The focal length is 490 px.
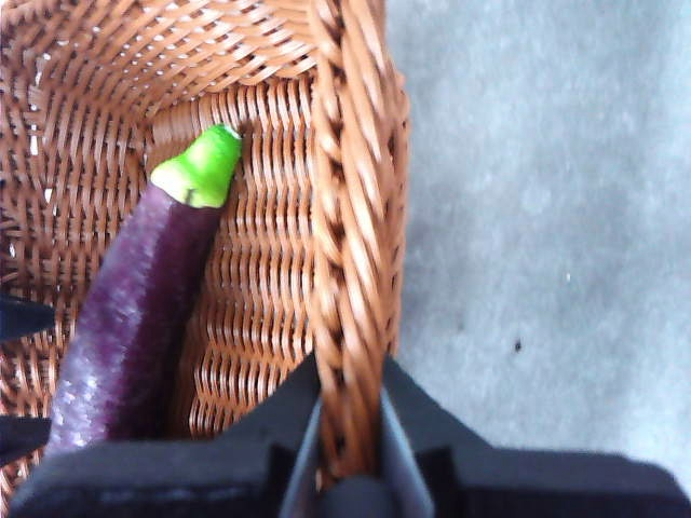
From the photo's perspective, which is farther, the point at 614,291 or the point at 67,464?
the point at 614,291

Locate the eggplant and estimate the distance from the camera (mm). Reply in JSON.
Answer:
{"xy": [140, 302], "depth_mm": 184}

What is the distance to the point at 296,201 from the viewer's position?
0.592 feet

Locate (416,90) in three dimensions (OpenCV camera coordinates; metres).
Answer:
(0.030, -0.081, 0.236)

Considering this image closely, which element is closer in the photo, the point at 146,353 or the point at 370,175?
the point at 370,175

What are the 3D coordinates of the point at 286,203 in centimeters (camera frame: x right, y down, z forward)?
(-2.6, -2.1, 18.4)

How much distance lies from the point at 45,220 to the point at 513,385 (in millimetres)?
211

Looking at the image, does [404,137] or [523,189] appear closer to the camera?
[404,137]

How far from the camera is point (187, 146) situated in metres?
0.216

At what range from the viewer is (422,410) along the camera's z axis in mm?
92

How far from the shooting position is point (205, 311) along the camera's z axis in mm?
206

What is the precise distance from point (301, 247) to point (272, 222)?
0.060 feet

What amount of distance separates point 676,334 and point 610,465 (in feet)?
0.444

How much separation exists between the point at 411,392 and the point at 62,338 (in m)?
0.188

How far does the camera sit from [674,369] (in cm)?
16.5

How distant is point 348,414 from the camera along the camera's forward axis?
0.095 metres

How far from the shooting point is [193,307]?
20.7cm

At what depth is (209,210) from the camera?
0.623 feet
